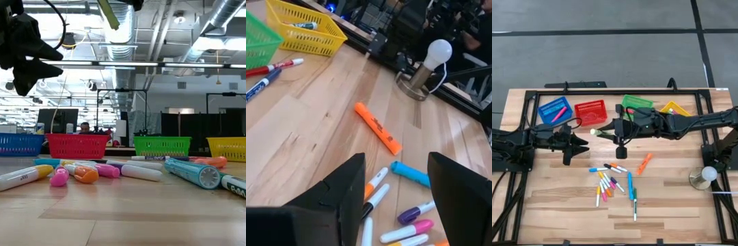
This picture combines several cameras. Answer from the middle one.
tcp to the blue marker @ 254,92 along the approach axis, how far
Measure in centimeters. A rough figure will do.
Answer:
around 22 cm
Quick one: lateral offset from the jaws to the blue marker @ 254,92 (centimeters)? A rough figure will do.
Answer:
left by 19 cm
